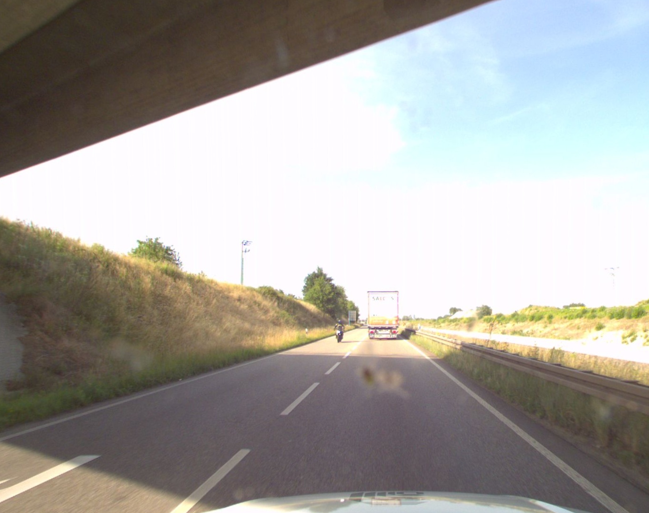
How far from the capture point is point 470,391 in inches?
366

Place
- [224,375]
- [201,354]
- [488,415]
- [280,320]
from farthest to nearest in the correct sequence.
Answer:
[280,320] > [201,354] > [224,375] > [488,415]

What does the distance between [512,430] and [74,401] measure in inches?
312

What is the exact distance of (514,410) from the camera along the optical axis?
7.19 metres

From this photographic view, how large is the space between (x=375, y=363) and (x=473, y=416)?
9.94 meters

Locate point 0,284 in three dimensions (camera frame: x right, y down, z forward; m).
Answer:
(-11.01, 1.09, 17.36)

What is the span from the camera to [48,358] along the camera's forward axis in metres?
13.6

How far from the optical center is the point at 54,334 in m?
15.0

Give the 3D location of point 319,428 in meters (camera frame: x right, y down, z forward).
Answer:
(-0.05, 2.43, 6.36)

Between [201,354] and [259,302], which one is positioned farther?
[259,302]

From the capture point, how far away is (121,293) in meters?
22.7

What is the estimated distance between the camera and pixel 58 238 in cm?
2514

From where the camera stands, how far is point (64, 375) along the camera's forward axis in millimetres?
13140

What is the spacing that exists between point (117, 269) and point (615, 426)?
25582mm

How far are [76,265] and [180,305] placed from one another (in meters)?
6.33

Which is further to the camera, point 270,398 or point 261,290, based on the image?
point 261,290

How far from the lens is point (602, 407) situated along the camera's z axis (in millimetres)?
6003

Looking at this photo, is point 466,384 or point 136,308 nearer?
point 466,384

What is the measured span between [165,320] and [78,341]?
6.10 m

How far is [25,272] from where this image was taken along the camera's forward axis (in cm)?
1902

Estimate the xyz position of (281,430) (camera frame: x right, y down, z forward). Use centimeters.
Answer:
(-59, 245, 638)

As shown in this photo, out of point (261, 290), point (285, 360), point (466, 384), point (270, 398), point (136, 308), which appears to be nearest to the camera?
point (270, 398)

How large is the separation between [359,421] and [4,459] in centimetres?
439
